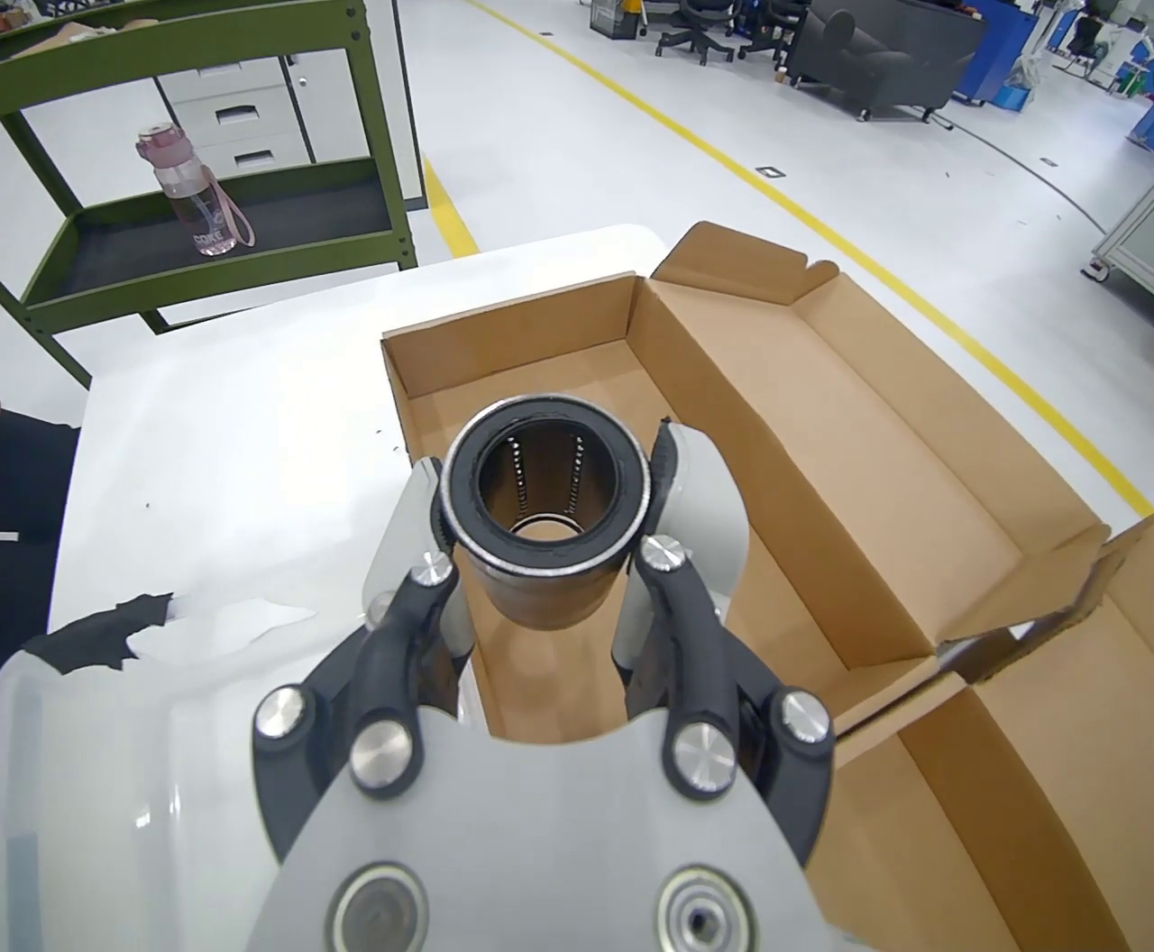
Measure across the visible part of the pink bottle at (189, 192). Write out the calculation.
True size ≈ 8.7 cm
Endpoints: (171, 204), (215, 177)
Size in the image = √((215 - 171)² + (204 - 177)²) = 52 px
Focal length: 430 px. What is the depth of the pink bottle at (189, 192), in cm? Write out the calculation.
Distance from the camera = focal length × true size / size in the image = 430 × 8.7 / 52 = 71.9 cm
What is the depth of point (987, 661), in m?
0.180
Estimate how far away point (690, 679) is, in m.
0.066
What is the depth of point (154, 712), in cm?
23.1
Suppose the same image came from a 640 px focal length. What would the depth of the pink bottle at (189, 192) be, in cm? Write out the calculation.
Distance from the camera = focal length × true size / size in the image = 640 × 8.7 / 52 = 107.1 cm
